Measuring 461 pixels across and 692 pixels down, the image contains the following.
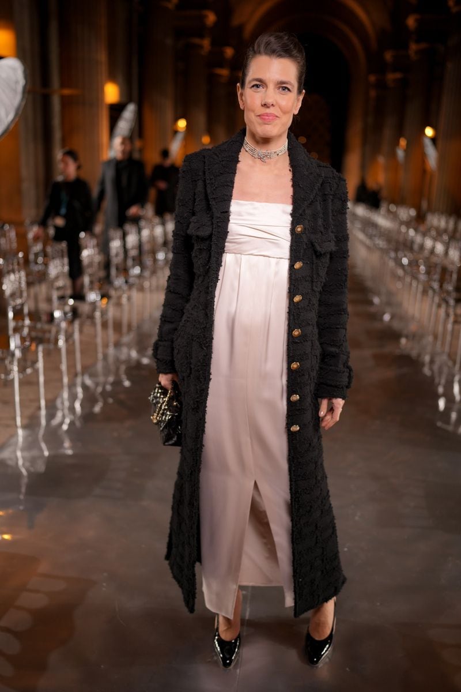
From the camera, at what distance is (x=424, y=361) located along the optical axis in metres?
8.29

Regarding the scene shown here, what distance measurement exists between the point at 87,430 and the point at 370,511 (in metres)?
2.44

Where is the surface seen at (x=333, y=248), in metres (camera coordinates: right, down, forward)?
(0.39, -0.37, 2.76)

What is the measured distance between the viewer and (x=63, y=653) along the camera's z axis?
3.24 meters

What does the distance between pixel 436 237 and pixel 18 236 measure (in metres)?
7.70

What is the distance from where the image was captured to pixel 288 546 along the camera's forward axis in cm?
302

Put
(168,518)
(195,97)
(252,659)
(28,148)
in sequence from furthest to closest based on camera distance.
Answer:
(195,97) → (28,148) → (168,518) → (252,659)

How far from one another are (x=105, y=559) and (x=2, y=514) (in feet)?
2.83

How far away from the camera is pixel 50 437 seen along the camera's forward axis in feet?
18.6

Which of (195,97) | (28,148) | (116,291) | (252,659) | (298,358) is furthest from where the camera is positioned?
(195,97)

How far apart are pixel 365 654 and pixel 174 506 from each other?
112 cm

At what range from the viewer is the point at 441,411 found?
6.57 metres

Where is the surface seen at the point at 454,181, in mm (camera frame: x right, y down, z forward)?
(5641, -4120, 18203)

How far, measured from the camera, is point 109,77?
68.1 feet

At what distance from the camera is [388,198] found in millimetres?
36812

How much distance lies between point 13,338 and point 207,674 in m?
3.20

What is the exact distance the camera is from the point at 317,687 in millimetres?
3082

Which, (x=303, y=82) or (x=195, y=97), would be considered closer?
(x=303, y=82)

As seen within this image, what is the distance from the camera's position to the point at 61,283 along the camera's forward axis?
6723mm

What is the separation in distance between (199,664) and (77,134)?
14.2m

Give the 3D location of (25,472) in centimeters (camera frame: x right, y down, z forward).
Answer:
(-143, 88, 503)

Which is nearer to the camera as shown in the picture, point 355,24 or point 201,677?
point 201,677

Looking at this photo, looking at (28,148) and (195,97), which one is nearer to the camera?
(28,148)
